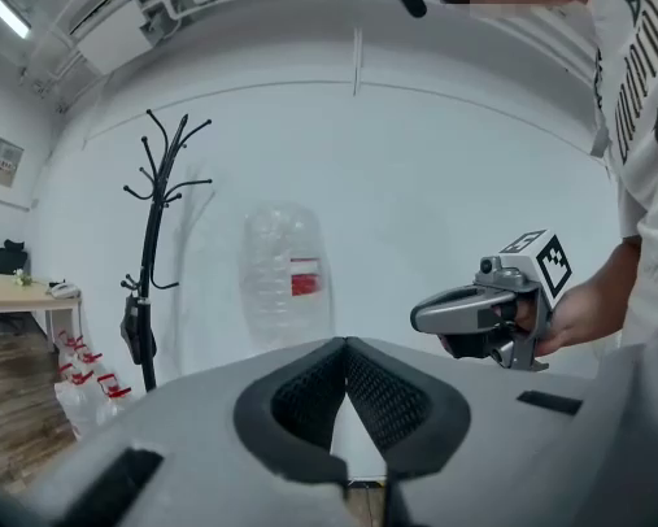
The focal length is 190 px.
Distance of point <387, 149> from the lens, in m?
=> 0.790
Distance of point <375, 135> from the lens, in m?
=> 0.795
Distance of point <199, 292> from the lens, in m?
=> 0.824
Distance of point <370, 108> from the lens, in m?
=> 0.803
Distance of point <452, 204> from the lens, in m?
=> 0.764
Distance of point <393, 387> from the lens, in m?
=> 0.068
